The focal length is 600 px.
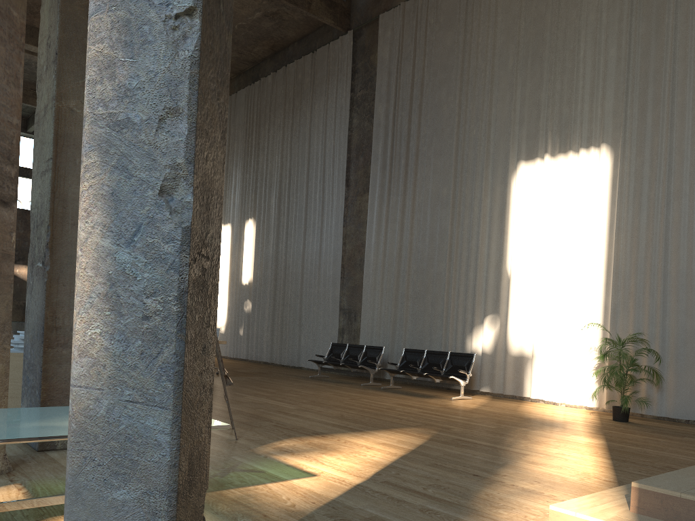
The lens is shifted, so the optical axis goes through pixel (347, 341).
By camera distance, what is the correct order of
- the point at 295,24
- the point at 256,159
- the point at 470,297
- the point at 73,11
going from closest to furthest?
the point at 73,11, the point at 470,297, the point at 295,24, the point at 256,159

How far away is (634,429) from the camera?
26.3 ft

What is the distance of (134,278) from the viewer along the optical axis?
1.65 m

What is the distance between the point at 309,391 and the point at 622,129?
6738 millimetres

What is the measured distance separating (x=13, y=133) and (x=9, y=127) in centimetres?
5

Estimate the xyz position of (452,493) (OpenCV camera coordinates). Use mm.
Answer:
(733, 1065, 4167)

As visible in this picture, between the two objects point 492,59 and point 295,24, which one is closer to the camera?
point 492,59

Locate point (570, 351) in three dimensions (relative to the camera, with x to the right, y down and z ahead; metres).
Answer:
(3.80, 0.17, 10.18)

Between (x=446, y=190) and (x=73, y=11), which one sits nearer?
(x=73, y=11)

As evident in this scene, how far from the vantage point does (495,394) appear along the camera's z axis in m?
11.6

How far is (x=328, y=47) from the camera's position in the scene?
1574cm

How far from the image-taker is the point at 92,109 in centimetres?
166

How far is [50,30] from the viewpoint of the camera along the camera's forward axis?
4.84 metres

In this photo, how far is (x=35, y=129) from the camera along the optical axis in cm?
512

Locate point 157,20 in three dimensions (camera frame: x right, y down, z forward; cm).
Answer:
(-52, -88, 164)

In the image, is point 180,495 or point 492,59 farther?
point 492,59

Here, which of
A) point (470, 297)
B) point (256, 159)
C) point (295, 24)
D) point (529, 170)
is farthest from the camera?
point (256, 159)

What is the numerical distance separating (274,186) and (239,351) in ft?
17.0

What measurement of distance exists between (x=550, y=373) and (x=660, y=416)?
6.21 ft

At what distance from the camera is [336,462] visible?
4.96 metres

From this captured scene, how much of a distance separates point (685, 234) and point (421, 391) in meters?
5.27

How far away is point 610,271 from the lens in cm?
975

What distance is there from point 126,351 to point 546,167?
1036 cm
